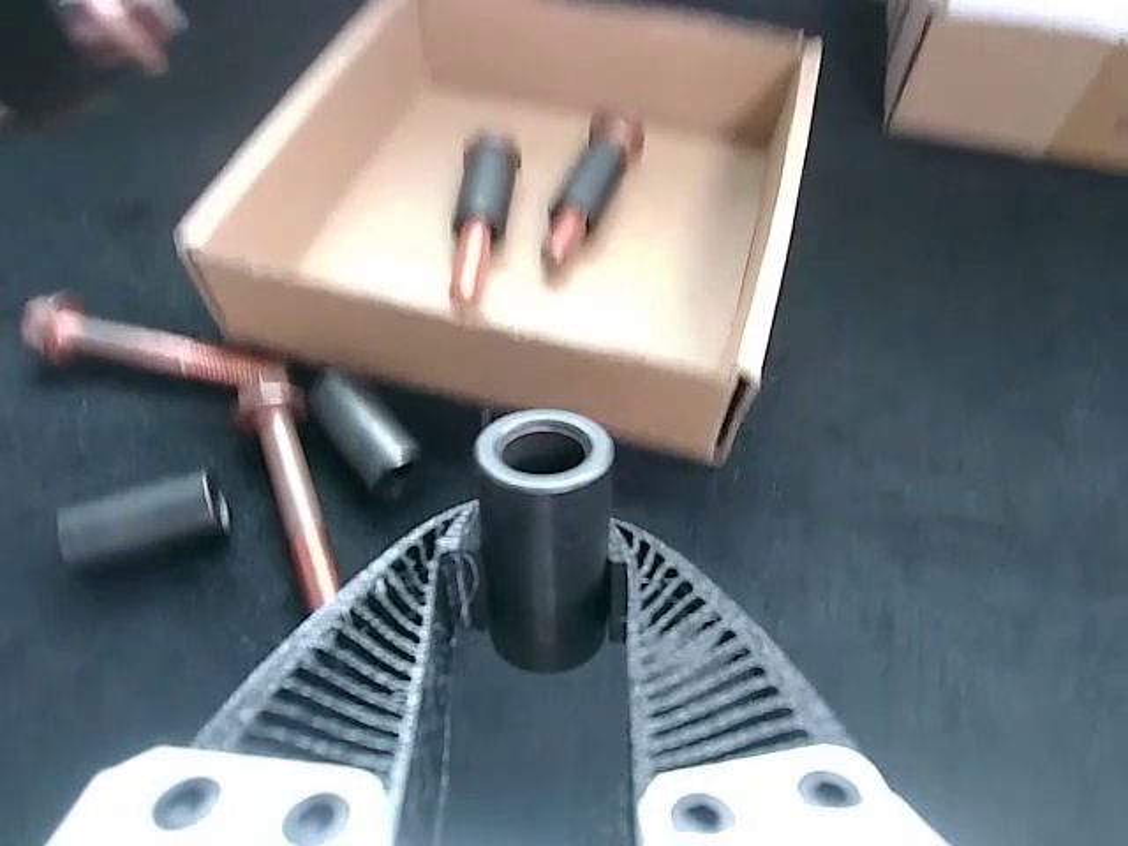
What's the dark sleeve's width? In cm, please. 1.9 centimetres
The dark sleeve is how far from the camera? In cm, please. 10.6 centimetres
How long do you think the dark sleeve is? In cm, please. 4.1 centimetres
